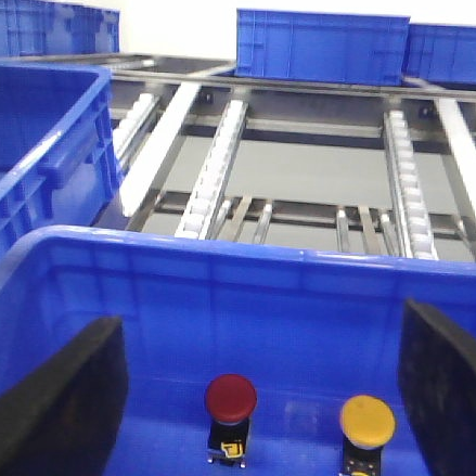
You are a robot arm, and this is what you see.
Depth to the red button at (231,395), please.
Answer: 38.8 centimetres
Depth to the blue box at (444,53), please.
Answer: 150.6 centimetres
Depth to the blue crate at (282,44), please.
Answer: 128.6 centimetres
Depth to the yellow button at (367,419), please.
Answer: 37.3 centimetres
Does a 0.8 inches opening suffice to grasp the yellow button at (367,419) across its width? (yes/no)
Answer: no
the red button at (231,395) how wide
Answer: 3.7 centimetres
